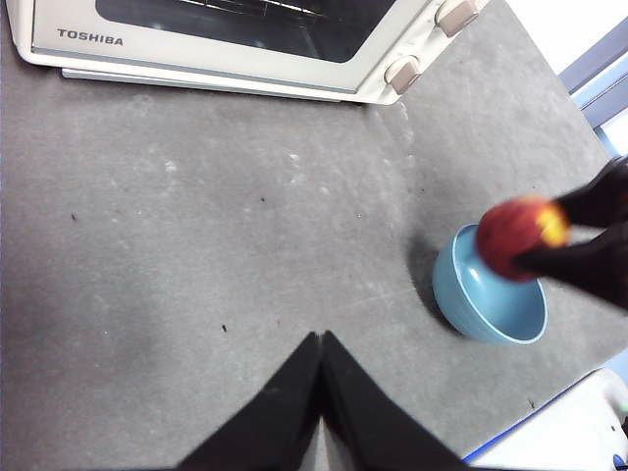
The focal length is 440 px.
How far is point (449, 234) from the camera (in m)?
0.516
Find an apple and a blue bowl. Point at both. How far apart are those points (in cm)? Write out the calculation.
Apple: pixel (522, 225), depth ≈ 33.5 cm
Blue bowl: pixel (494, 309), depth ≈ 46.6 cm
Difference across the image ≈ 9.0 cm
Depth difference = 46.6 − 33.5 = 13.1 cm
Total distance = √(difference across the image² + depth difference²) = √(9.0² + 13.1²) = 15.9 cm
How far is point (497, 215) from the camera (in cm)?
35.8
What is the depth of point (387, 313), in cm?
40.8
